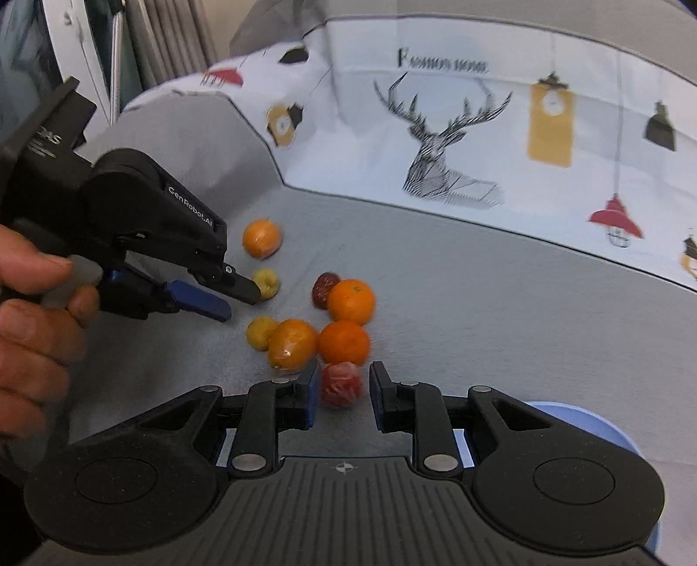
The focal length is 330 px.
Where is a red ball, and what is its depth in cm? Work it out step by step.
Pixel: (342, 380)
Edge pixels: (342, 362), (342, 407)
Size in pixels = 407 - 362 = 45 px
True size: about 2.9 cm
Depth = focal length * true size / size in pixels = 330 * 2.9 / 45 = 21.3 cm
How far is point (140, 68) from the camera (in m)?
0.520
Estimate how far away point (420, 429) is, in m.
0.071
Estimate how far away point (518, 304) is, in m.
0.251
